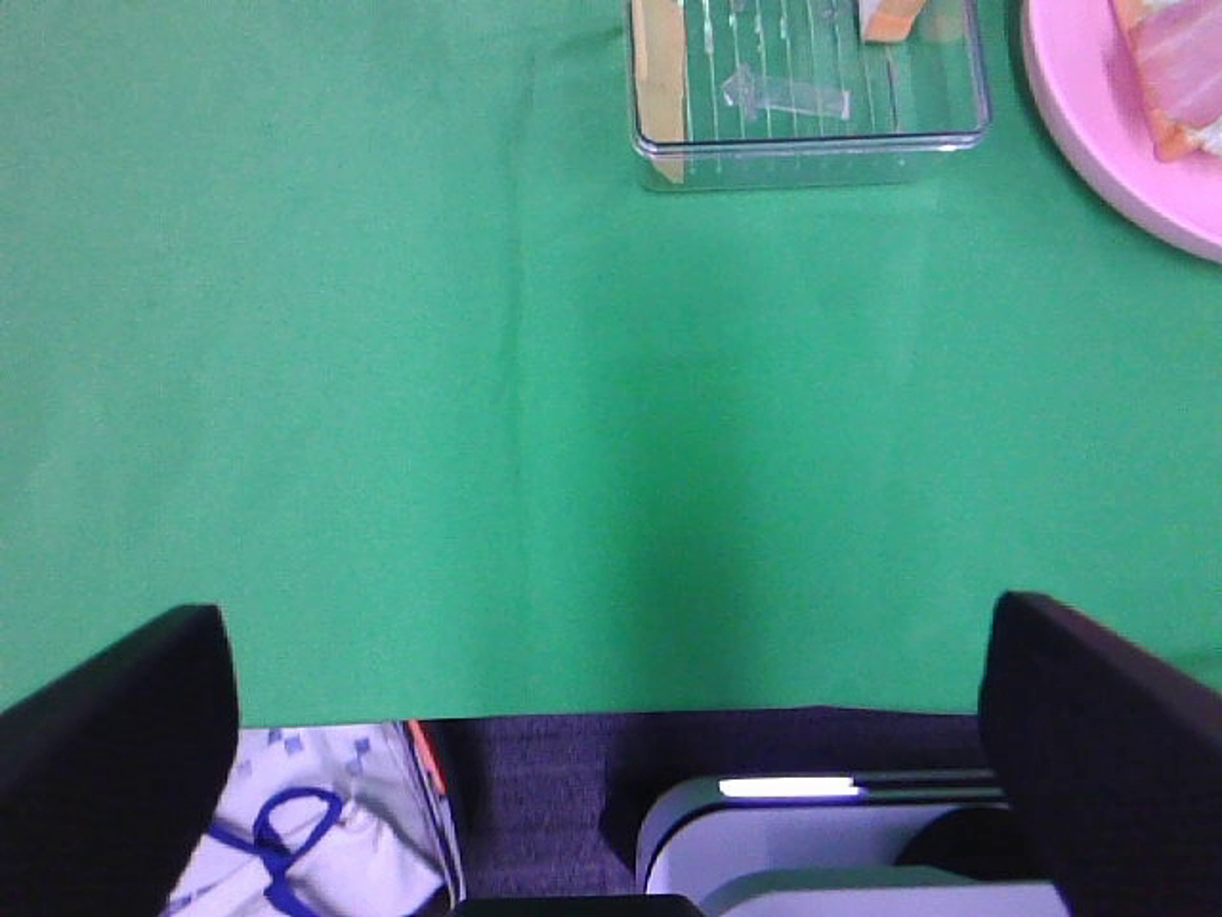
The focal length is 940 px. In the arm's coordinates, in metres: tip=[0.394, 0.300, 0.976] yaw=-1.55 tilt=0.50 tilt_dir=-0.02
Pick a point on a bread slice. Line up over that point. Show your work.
Bread slice: pixel (1177, 142)
Going straight down, the gripper lands at: (578, 587)
Gap right in the picture ≈ 0.237 m
Gap up in the picture ≈ 0.180 m
Picture right, in the arm's axes = (cos(yaw), sin(yaw)) = (cos(-1.55), sin(-1.55)) = (0.021, -1.000)
Picture up, in the arm's axes = (-sin(yaw), cos(yaw)) = (1.000, 0.021)
Move = gap right × picture right + gap up × picture up = 0.237 × (0.021, -1.000) + 0.180 × (1.000, 0.021) = (0.185, -0.233) m
Target = tip + move = (0.394, 0.300) + (0.185, -0.233) = (0.579, 0.067) m
Distance to move = √(0.185² + (-0.233)²) = 0.298 m
Lined up to begin with (within 0.02 m)? 0.298 ≥ 0.02, so no
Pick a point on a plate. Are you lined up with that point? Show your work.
Plate: pixel (1079, 67)
Going straight down, the gripper lands at: (578, 587)
Gap right in the picture ≈ 0.208 m
Gap up in the picture ≈ 0.219 m
Picture right, in the arm's axes = (cos(yaw), sin(yaw)) = (cos(-1.55), sin(-1.55)) = (0.021, -1.000)
Picture up, in the arm's axes = (-sin(yaw), cos(yaw)) = (1.000, 0.021)
Move = gap right × picture right + gap up × picture up = 0.208 × (0.021, -1.000) + 0.219 × (1.000, 0.021) = (0.223, -0.203) m
Target = tip + move = (0.394, 0.300) + (0.223, -0.203) = (0.617, 0.097) m
Distance to move = √(0.223² + (-0.203)²) = 0.302 m
Lined up (within 0.02 m)? 0.302 ≥ 0.02, so no
